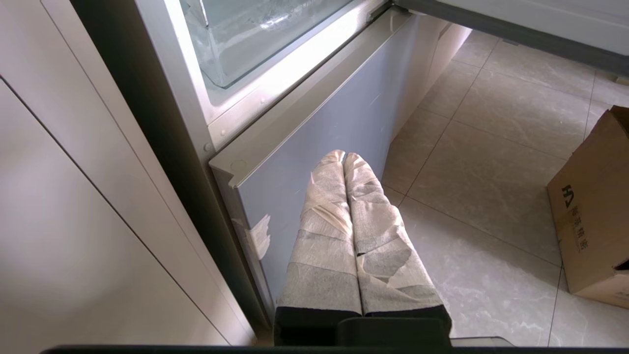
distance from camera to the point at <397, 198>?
~1.31 metres
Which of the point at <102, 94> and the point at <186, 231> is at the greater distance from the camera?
The point at <186, 231>
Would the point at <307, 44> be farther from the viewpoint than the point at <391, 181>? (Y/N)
N
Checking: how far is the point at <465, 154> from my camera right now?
~1.46 metres
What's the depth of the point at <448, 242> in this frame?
~1.19 metres
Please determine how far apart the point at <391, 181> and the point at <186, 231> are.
~1.05 metres
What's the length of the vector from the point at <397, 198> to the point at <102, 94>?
~1.18 metres
